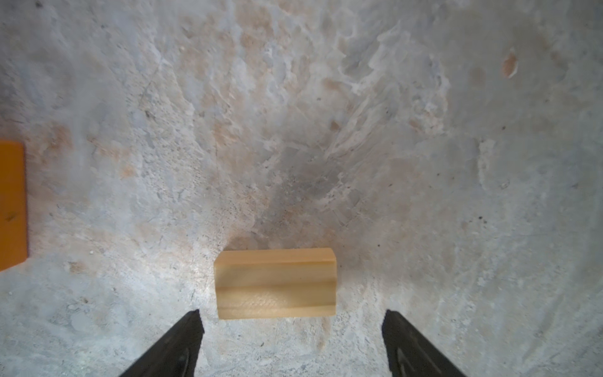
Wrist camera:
Compute the left/right, up/down and forward/back components of the move to the tan block located at <276, 283>, in the hand frame.
Answer: left: 0.6 cm / up: 0.8 cm / forward: 1.4 cm
